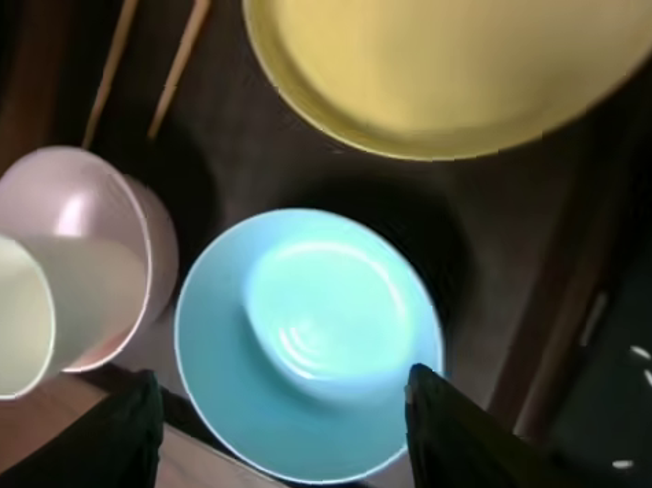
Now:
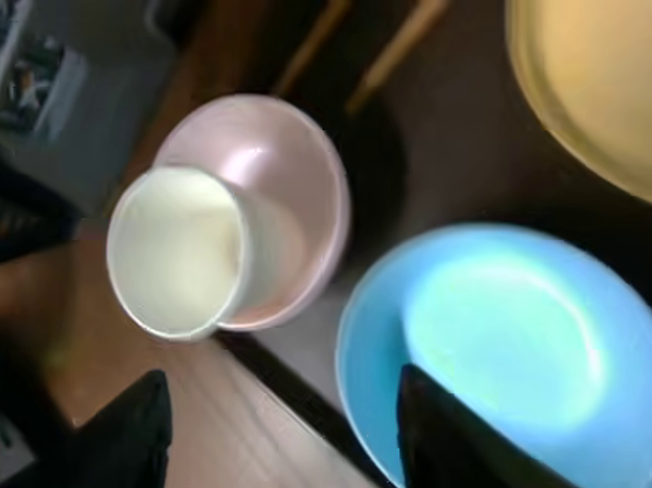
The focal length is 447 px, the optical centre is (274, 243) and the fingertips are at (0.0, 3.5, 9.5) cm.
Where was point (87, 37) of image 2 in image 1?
out of view
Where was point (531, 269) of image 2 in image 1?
[331, 240]
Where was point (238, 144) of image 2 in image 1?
[56, 199]
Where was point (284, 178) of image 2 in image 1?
[110, 218]
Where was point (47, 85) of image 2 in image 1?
out of view
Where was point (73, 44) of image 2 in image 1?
out of view
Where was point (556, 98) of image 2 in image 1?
[301, 73]
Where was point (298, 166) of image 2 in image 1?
[115, 203]
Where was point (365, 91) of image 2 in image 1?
[159, 116]
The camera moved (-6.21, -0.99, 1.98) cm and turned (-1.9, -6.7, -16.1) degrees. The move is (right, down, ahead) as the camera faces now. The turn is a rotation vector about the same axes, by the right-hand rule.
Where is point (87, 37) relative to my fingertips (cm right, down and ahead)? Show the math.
Same point in image 1: out of view, so can't triangulate
Depth ≈ 25.6 cm
Right of the camera ≈ -10.9 cm
Down from the camera ≈ -11.9 cm
From the fingertips = (right, down, depth) - fingertips = (-10.9, -11.9, 25.6) - (0.0, 3.5, 9.5) = (-10.9, -15.4, 16.1) cm
Between the fingers? no
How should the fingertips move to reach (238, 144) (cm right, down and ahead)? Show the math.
Same point in image 1: (56, 199)
Lens distortion: small
With the camera's turn undone = (56, 199) rotated by (1.9, 6.7, 16.1) degrees = (137, 137)
Shift in x = 137 - 238 = -101 px
Pixels from centre = 137 - 274 = -137 px
Depth = (focal length · move right - pixels from centre · move ahead) / shift = (447 · (-6.21) - (-137) · 1.98) / (-101) = (-2775.87 - (-271.26)) / (-101) = -2504.61 / (-101) = 24.8 cm
Right of the camera = (x - centre x) · depth / focal length = (238 - 274) · 24.8 / 447 = -2.0 cm
Down from the camera = (y - centre y) · depth / focal length = (144 - 243) · 24.8 / 447 = -5.5 cm
From the fingertips = (right, down, depth) - fingertips = (-2.0, -5.5, 24.8) - (0.0, 3.5, 9.5) = (-2.0, -9.0, 15.3) cm
Between the fingers? no
